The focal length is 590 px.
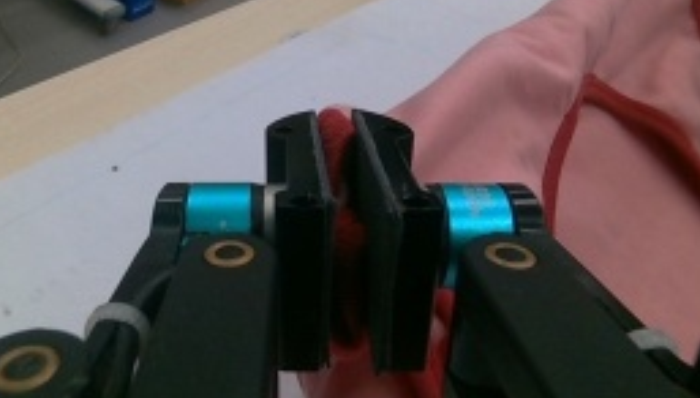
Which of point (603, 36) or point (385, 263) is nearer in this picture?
point (385, 263)

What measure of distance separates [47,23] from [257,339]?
1706 mm

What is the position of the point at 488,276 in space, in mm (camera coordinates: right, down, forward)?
(16, 9, 72)

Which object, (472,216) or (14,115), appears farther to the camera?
(14,115)

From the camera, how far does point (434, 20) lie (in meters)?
0.447

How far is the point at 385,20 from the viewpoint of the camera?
0.433m

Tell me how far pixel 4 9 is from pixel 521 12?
152.6 cm

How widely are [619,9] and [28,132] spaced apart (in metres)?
0.291

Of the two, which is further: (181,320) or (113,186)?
(113,186)

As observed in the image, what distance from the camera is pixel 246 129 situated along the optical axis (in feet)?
1.035

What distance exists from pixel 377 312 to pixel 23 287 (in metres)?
0.187

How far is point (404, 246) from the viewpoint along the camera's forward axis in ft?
0.275

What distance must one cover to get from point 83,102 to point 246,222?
0.279m

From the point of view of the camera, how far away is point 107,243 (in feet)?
0.805

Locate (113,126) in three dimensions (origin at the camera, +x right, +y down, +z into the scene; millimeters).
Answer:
(-129, -39, 308)

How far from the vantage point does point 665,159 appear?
0.282 m

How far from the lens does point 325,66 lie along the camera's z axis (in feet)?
1.230

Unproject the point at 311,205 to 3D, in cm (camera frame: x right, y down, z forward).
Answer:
(-0.6, 0.1, 8.6)

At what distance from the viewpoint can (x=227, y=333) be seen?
0.199ft

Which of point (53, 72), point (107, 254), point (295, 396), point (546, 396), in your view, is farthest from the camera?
point (53, 72)

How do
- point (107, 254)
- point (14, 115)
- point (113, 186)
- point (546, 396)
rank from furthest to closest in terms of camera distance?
point (14, 115), point (113, 186), point (107, 254), point (546, 396)

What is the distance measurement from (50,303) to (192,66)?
195mm

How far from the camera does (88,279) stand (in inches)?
9.12
